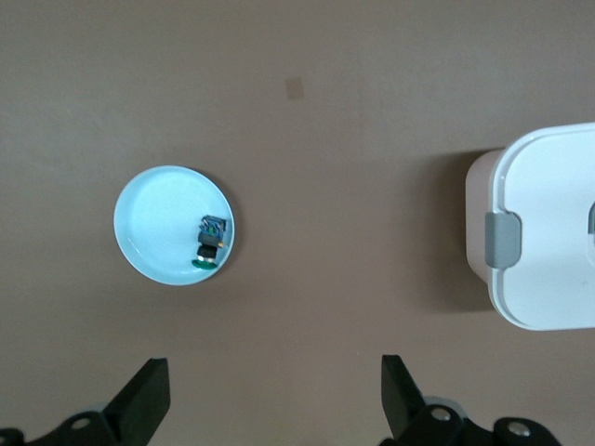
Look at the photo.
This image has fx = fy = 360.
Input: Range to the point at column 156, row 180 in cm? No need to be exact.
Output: 55
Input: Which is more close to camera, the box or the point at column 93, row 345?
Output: box
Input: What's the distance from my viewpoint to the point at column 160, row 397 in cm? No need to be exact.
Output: 14
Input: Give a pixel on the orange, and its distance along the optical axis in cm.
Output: Not in view
